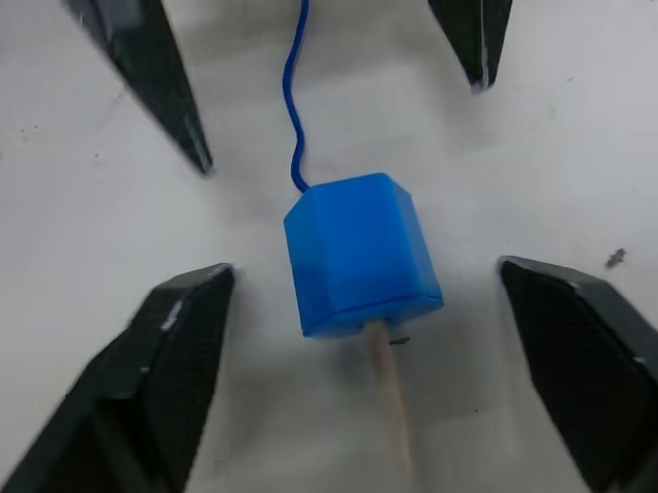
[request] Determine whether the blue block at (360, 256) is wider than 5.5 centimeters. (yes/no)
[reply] No.
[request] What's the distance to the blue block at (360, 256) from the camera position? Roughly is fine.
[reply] 8 centimeters.
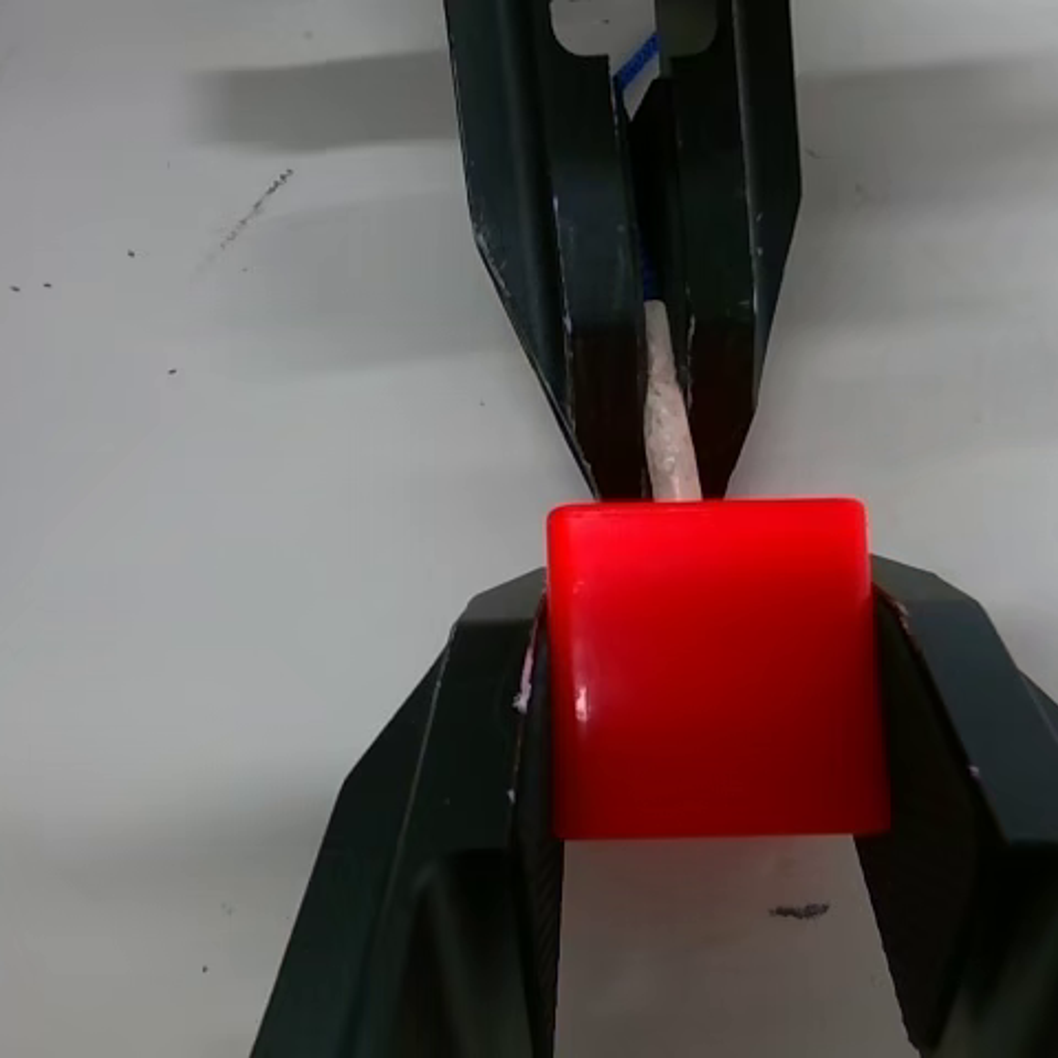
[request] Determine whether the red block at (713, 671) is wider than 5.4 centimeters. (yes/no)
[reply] No.
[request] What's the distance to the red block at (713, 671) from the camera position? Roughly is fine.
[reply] 8 centimeters.
